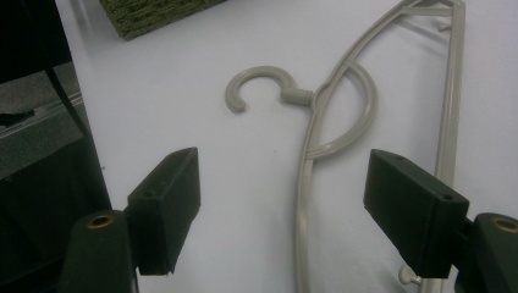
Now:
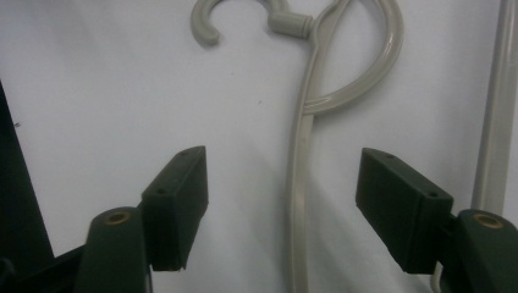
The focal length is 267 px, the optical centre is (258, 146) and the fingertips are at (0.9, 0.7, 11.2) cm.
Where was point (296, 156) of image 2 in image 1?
[300, 189]
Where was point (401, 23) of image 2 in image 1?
[375, 91]
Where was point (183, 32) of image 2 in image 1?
[220, 103]
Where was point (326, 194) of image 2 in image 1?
[324, 216]
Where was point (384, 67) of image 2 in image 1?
[366, 122]
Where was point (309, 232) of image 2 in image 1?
[311, 244]
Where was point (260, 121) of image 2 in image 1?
[274, 165]
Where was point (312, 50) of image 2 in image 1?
[312, 114]
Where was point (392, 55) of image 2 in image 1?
[372, 113]
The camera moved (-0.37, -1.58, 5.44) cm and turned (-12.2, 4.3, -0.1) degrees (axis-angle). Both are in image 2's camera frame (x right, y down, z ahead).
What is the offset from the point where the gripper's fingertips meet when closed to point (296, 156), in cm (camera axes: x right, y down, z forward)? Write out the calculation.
In image 1: (300, 189)
Lens distortion: small
Corrected for the turn = (300, 189) rotated by (12.2, -4.3, 0.1) degrees = (279, 132)
Shift in y = 132 - 156 = -24 px
Pixels from centre = 132 - 146 = -14 px
Depth = (focal length × move down - pixels from centre × move ahead) / shift = (267 × (-1.58) - (-14) × 5.44) / (-24) = (-421.86 - (-76.16)) / (-24) = -345.7 / (-24) = 14.4 cm
Right of the camera = (x - centre x) × depth / focal length = (296 - 258) × 14.4 / 267 = 2.0 cm
Down from the camera = (y - centre y) × depth / focal length = (156 - 146) × 14.4 / 267 = 0.5 cm
Offset = (right, down, depth) - fingertips = (2.0, 0.5, 14.4) - (0.9, 0.7, 11.2) = (1.1, -0.2, 3.2) cm
Is that point where the fingertips would close? no
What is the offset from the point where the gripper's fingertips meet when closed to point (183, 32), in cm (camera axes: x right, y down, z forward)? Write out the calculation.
In image 1: (220, 103)
Lens distortion: small
Corrected for the turn = (220, 103) rotated by (12.2, -4.3, 0.1) degrees = (196, 40)
Shift in x = 196 - 183 = 13 px
Pixels from centre = 196 - 258 = -62 px
Depth = (focal length × move right - pixels from centre × move ahead) / shift = (267 × (-0.37) - (-62) × 5.44) / 13 = (-98.79 - (-337.28)) / 13 = 238.49 / 13 = 18.3 cm
Right of the camera = (x - centre x) × depth / focal length = (183 - 258) × 18.3 / 267 = -5.1 cm
Down from the camera = (y - centre y) × depth / focal length = (32 - 146) × 18.3 / 267 = -7.8 cm
Offset = (right, down, depth) - fingertips = (-5.1, -7.8, 18.3) - (0.9, 0.7, 11.2) = (-6.0, -8.5, 7.1) cm
Is that point where the fingertips would close? no
